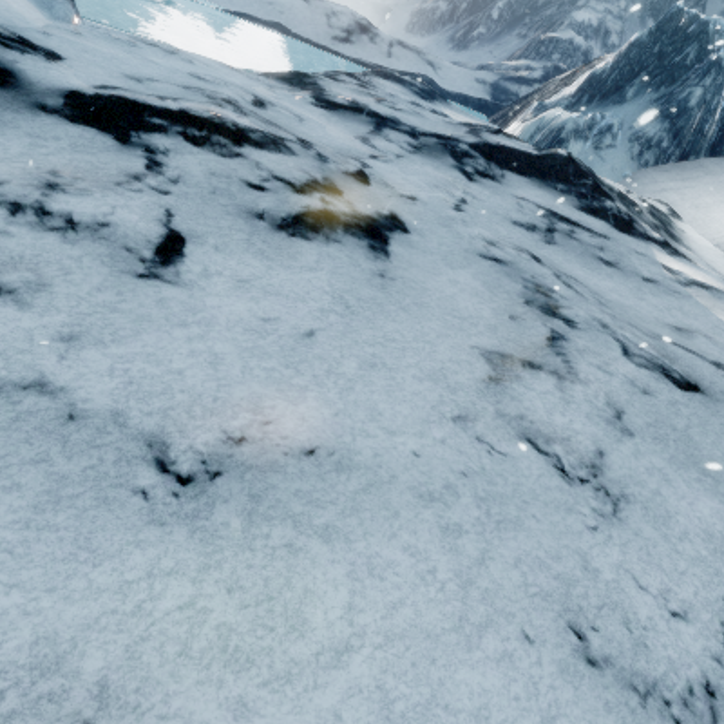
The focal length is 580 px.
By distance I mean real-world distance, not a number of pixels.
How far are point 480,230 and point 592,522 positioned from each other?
6.33 metres

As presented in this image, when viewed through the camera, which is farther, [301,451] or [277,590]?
[301,451]

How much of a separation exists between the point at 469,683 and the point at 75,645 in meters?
1.81

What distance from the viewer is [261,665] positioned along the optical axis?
2.62m

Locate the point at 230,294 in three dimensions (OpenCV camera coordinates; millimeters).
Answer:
(-1128, -594, 4807)

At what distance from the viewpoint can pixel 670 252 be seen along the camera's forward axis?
43.9 ft

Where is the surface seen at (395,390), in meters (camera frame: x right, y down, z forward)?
(0.25, 0.20, 4.72)

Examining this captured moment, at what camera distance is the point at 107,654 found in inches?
93.5

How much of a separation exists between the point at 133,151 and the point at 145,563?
507 cm

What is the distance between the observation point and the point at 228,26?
27680 millimetres

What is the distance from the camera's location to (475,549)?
145 inches

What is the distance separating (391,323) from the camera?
5727 millimetres

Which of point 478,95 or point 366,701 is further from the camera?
point 478,95

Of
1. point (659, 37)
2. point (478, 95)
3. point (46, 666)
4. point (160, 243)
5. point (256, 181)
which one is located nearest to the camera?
point (46, 666)

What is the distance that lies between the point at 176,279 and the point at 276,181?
2918mm

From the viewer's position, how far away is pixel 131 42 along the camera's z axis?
11308mm

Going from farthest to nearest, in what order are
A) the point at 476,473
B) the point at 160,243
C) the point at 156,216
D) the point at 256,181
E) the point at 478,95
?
the point at 478,95, the point at 256,181, the point at 156,216, the point at 160,243, the point at 476,473

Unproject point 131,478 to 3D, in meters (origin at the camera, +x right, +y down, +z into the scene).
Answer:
(-1.22, 0.60, 3.03)

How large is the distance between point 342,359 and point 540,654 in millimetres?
2382

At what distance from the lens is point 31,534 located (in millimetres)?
2603

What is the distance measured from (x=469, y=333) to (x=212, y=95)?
256 inches

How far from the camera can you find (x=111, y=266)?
4335 millimetres

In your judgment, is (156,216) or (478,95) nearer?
(156,216)
